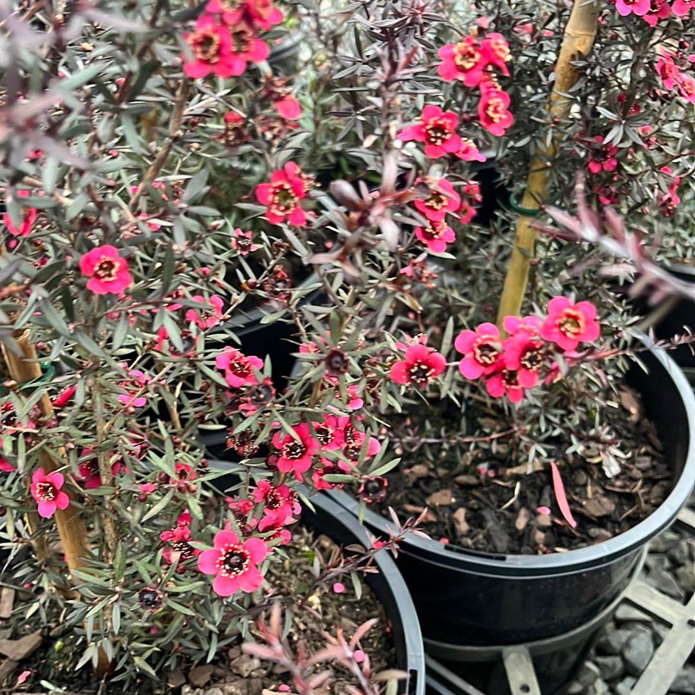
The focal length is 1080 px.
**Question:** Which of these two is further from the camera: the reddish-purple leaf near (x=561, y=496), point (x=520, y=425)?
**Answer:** Probably point (x=520, y=425).

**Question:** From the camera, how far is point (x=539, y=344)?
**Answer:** The depth is 30.0 centimeters.

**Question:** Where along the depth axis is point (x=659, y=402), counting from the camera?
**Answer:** Point (x=659, y=402) sits about 53.8 centimeters away.

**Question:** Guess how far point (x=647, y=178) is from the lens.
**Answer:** I'd estimate 44.5 centimeters.

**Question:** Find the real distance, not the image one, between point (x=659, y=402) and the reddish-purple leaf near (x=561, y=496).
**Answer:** Looks like 16.1 centimeters.

